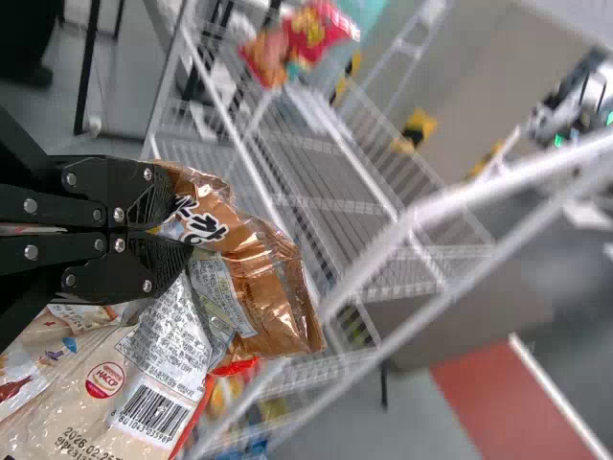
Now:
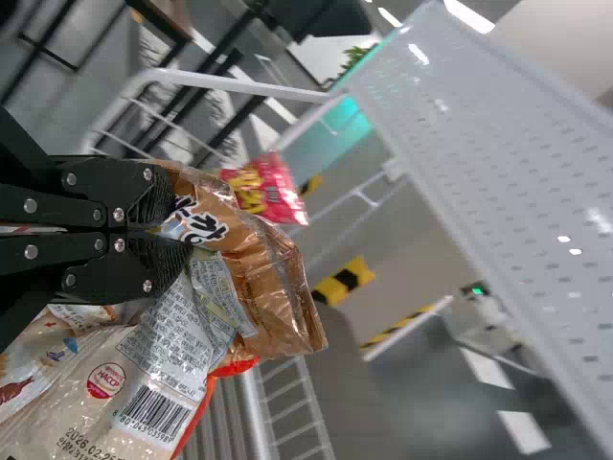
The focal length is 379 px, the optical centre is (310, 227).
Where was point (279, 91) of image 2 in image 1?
out of view
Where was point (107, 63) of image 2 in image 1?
[136, 20]
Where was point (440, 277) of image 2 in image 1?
[504, 109]
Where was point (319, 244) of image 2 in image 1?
[378, 114]
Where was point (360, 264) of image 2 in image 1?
[421, 114]
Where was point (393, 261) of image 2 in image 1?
[451, 102]
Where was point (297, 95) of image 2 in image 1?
out of view
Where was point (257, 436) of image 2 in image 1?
[369, 182]
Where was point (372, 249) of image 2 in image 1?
[428, 98]
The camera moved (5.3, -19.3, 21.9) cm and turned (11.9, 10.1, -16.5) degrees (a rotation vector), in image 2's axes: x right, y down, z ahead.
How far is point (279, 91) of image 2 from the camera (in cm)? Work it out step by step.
Same point in image 1: out of view, so can't triangulate
Depth by eye: about 62.0 cm
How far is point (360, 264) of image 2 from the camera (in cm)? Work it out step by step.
Same point in image 1: (421, 114)
Lens distortion: small
Corrected for the turn = (421, 114) rotated by (-11.9, -10.1, 16.5) degrees = (364, 222)
Shift in y = 222 - 264 = -42 px
Pixels from centre = 222 - 227 = -5 px
Depth = (focal length * move down - pixels from centre * move ahead) / shift = (379 * (-19.3) - (-5) * 21.9) / (-42) = (-7314.7 - (-109.5)) / (-42) = -7205.2 / (-42) = 171.6 cm
